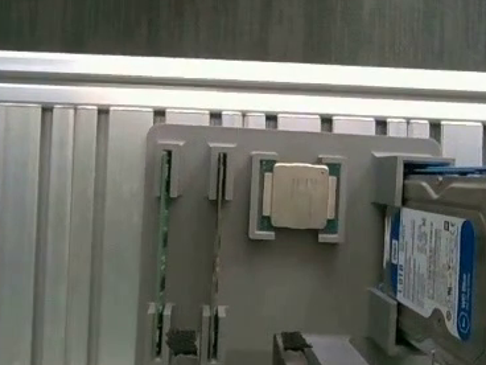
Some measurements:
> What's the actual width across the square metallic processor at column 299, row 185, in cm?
3.8 cm.
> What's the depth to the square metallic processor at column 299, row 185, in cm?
35.0 cm.
